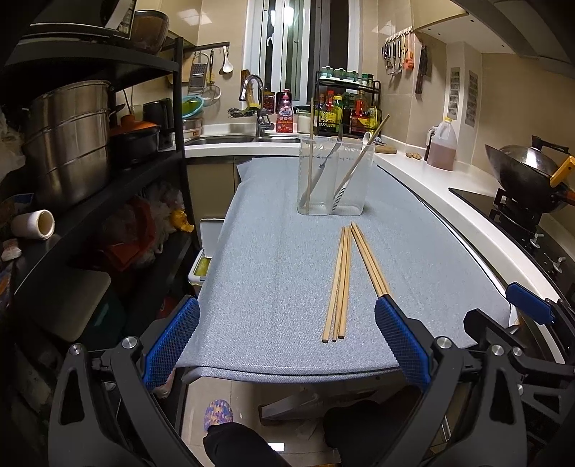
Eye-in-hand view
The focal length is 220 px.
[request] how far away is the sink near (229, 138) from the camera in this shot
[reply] 117.7 centimeters
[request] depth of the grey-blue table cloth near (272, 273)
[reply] 29.7 centimeters
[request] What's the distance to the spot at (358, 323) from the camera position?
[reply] 23.0 centimeters
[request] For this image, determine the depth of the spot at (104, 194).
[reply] 39.6 centimeters
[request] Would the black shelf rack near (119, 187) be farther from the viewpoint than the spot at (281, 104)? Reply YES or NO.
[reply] NO
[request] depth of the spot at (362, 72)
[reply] 111.8 centimeters
